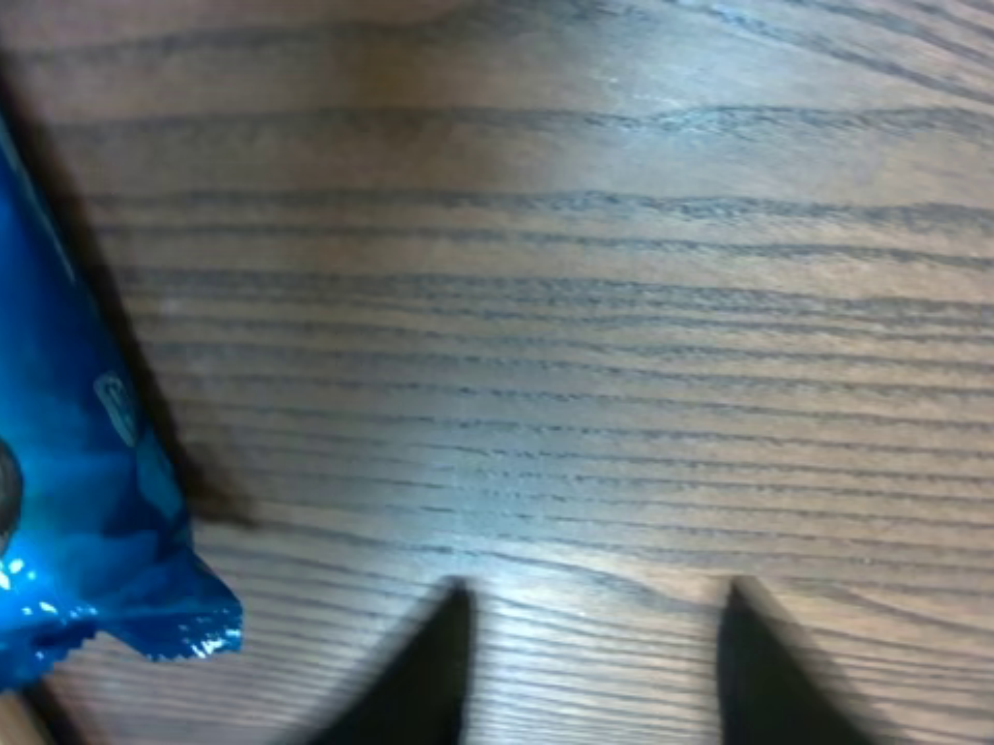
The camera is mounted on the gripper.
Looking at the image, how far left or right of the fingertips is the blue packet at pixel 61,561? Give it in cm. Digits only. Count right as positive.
-9.4
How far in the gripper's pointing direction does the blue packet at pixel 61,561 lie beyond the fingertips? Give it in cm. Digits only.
2.2
